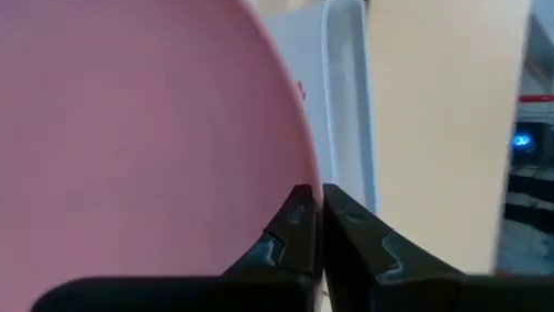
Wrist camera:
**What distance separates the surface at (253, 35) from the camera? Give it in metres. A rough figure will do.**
About 0.11 metres.

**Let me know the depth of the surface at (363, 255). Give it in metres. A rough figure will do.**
About 0.07 metres.

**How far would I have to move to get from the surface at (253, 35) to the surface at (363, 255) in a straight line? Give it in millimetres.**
About 74 millimetres.

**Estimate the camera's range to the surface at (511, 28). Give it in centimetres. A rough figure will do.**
About 92 centimetres.

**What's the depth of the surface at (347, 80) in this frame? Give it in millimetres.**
About 291 millimetres.

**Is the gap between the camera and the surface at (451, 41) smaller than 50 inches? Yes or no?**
Yes.

